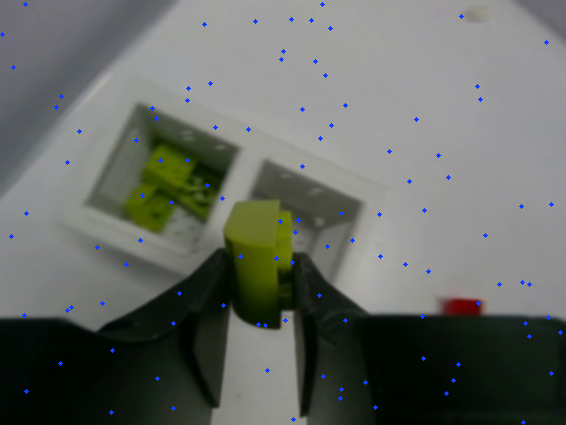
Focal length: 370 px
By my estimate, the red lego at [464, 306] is 14.7 inches from the camera.
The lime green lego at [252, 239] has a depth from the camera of 4.8 inches.
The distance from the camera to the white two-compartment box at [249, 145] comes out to 9.7 inches.
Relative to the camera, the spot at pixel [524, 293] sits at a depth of 16.2 inches.
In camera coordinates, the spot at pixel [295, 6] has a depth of 16.2 inches.
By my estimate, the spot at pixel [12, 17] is 11.1 inches from the camera.
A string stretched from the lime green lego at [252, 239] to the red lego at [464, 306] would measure 12.9 inches.
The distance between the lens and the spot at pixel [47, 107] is 14.2 inches.
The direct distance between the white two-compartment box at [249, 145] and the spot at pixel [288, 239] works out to 5.1 inches.
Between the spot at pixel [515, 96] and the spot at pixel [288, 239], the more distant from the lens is the spot at pixel [515, 96].
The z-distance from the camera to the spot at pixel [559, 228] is 16.9 inches.
